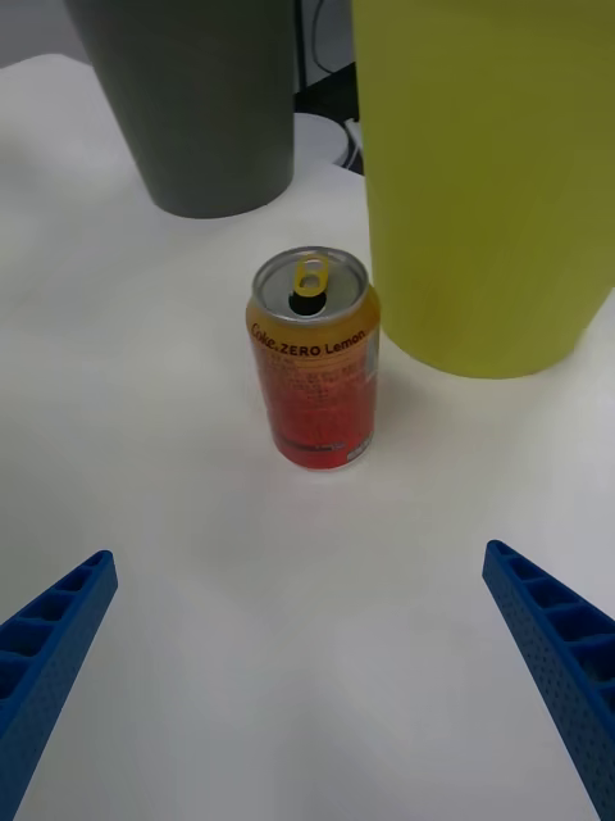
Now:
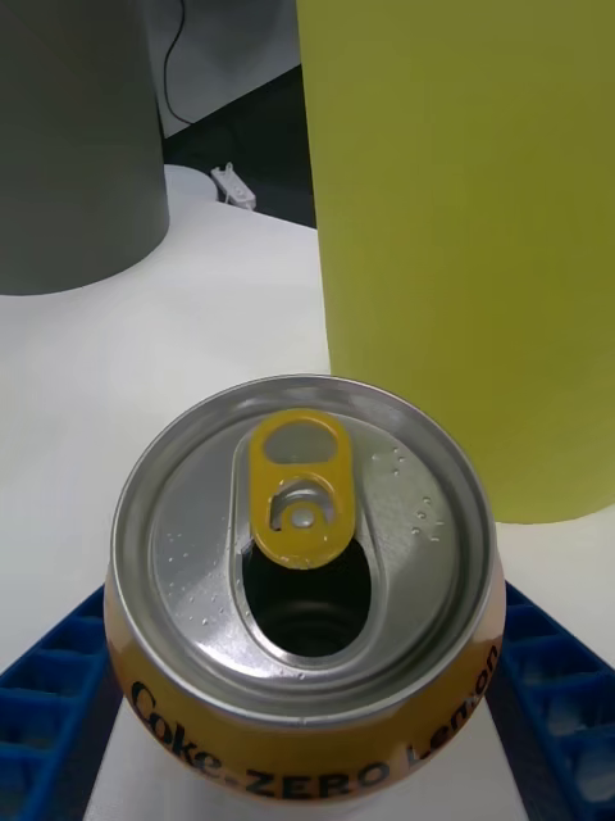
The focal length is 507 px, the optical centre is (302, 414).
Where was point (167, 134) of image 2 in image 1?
[310, 82]
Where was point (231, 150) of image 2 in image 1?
hidden
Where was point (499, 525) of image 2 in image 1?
[456, 375]
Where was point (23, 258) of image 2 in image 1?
[199, 193]
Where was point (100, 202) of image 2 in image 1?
[251, 159]
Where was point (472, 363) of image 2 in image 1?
[428, 263]
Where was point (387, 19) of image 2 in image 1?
[384, 101]
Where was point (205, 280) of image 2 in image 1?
[312, 218]
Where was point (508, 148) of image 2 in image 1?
[427, 158]
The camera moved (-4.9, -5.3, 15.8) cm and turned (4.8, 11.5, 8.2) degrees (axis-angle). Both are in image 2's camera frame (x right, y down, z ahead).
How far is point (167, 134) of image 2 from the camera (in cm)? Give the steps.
In image 1: (310, 82)
Lens distortion: small
Without the rotation = (310, 82) rotated by (-4.8, -11.5, -8.2) degrees = (166, 141)
Shift in y = 141 - 134 = 7 px, too small to triangulate
Depth ≈ 228.2 cm
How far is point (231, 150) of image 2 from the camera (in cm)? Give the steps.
In image 1: hidden, so can't triangulate
Depth ≈ 225.4 cm
